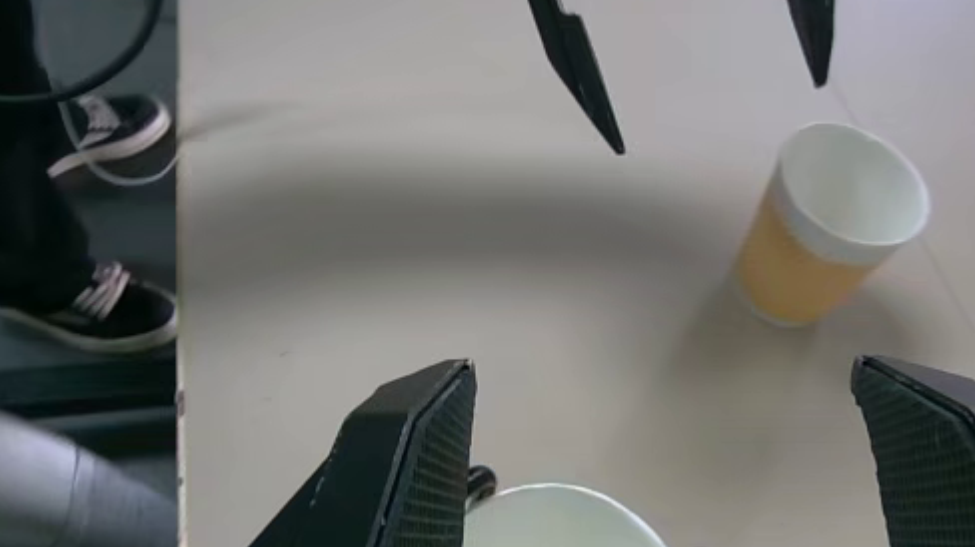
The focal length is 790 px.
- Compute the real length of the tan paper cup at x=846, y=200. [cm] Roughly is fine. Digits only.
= 10
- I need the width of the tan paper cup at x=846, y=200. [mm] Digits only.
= 65
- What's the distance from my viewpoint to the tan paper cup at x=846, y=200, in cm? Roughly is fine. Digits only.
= 40
